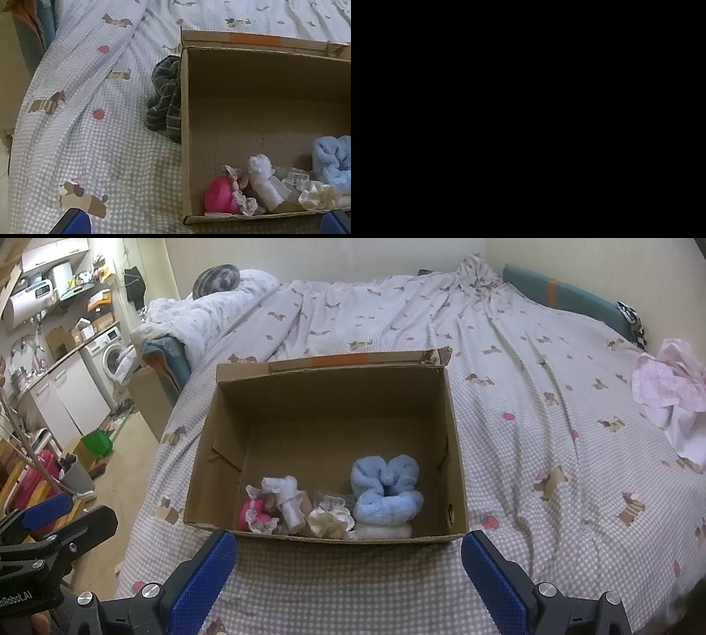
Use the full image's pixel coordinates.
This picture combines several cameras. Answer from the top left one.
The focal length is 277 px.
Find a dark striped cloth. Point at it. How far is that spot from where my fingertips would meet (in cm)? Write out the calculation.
Where the fingertips would meet: at (205, 201), depth ≈ 13.1 cm
Dark striped cloth: at (163, 98), depth ≈ 40.3 cm
Ahead = object depth - fingertip depth = 40.3 - 13.1 = 27.2 cm
Right of the fingertips ≈ -6.2 cm
Down from the fingertips ≈ -8.0 cm
Straight-line distance = √(ahead² + right² + down²) = √(27.2² + (-6.2)² + (-8.0)²) = 29.0 cm
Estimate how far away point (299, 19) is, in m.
0.78
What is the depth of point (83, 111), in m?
0.43
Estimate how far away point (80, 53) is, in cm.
50.3
